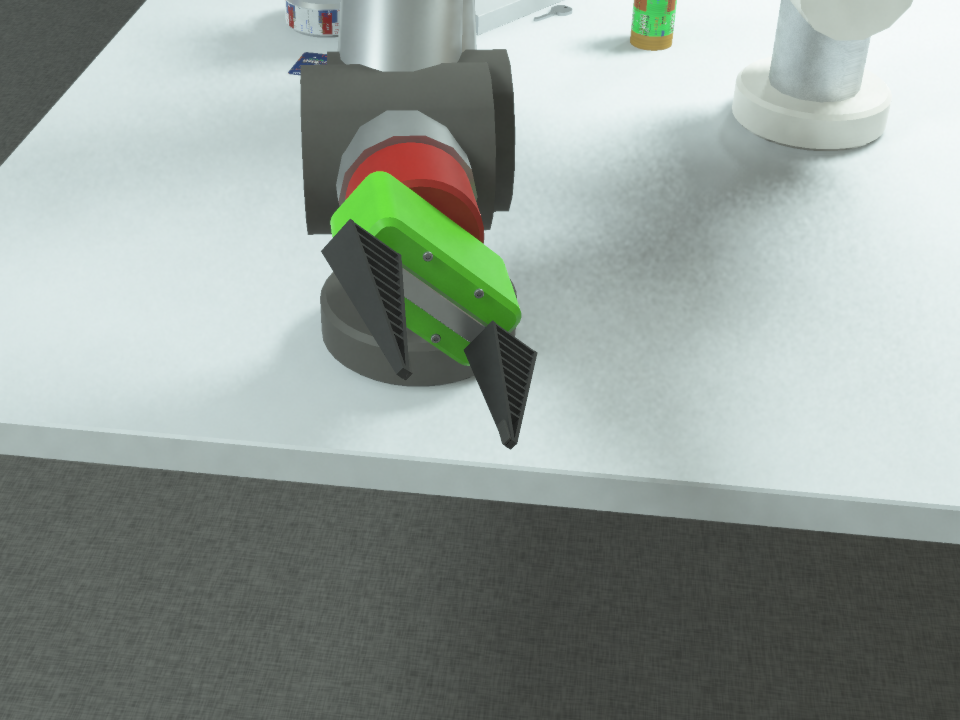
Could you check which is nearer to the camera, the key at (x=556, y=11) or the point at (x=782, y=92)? The point at (x=782, y=92).
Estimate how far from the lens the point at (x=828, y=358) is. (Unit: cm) 92.0 centimeters.
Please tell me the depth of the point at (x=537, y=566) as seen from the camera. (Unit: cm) 177.0 centimeters.
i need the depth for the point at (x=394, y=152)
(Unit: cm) 72.8 centimeters.
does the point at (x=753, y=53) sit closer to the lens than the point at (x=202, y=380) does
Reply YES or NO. NO.
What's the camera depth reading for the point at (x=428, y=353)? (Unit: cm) 86.3 centimeters.
